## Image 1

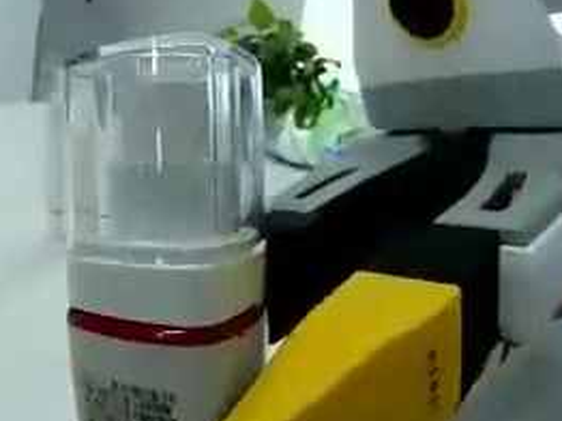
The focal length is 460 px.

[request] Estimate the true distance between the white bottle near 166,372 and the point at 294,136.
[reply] 116.1 cm.
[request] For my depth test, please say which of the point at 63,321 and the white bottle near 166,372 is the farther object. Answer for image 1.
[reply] The point at 63,321.
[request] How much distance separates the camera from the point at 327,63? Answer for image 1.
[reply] 116.0 cm.
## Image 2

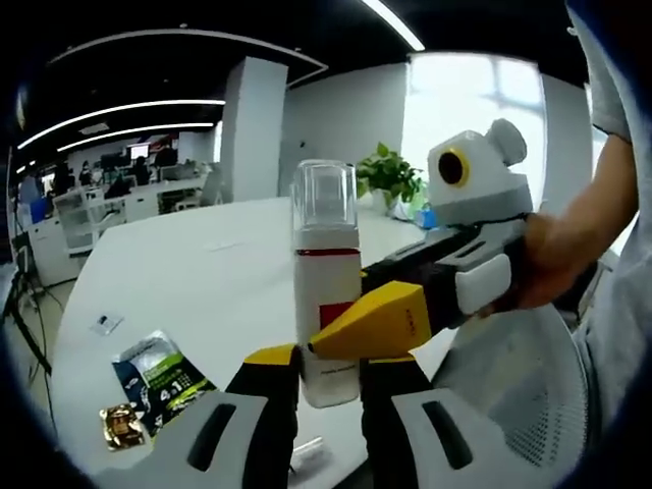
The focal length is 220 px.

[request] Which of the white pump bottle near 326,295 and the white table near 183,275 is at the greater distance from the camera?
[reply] The white table.
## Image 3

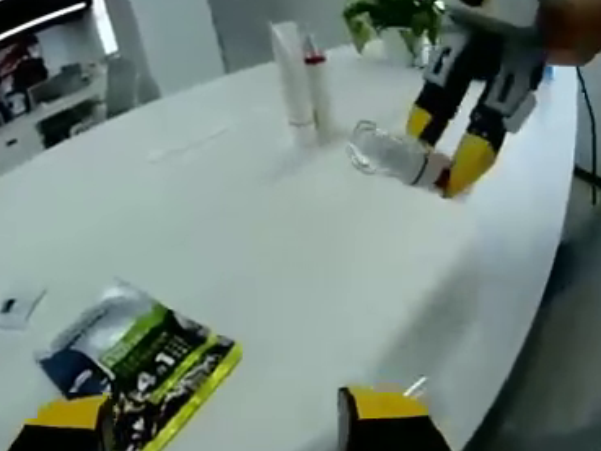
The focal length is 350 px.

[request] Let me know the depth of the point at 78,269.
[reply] 32.3 cm.
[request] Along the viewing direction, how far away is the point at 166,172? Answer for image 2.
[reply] 271.9 cm.
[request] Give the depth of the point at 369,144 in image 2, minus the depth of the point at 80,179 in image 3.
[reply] 202.0 cm.
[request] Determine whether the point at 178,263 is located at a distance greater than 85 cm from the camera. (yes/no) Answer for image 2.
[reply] No.
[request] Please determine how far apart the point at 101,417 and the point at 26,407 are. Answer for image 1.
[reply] 23.4 cm.
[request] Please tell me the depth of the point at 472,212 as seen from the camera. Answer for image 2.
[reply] 12.1 cm.
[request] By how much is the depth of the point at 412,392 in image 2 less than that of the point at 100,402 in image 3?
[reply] 2.4 cm.
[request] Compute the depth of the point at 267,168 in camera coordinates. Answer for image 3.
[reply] 46.6 cm.
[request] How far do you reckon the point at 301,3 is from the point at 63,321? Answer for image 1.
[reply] 251.3 cm.
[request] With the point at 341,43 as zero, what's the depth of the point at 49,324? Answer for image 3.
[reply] -236.8 cm.
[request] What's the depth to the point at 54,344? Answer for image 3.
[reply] 23.4 cm.
